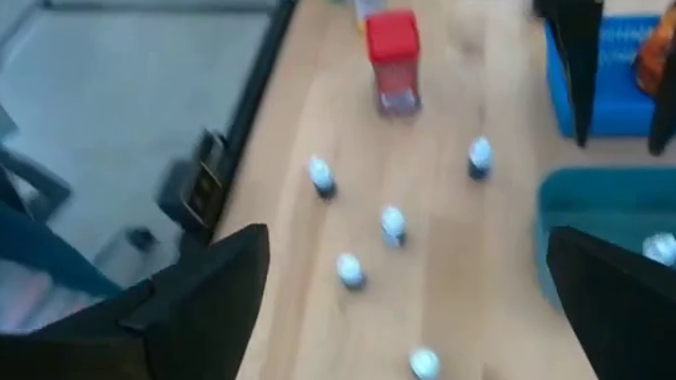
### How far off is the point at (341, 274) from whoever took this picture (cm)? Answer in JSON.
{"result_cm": 33.1}

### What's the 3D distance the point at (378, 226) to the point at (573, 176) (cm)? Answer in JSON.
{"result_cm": 16.4}

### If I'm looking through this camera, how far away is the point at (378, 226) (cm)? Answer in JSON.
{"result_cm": 38.5}

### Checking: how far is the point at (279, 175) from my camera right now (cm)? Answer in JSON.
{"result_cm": 43.0}

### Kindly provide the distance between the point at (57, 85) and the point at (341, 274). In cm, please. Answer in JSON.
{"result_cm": 197.8}

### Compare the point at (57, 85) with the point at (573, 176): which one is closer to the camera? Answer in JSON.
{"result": "point at (573, 176)"}

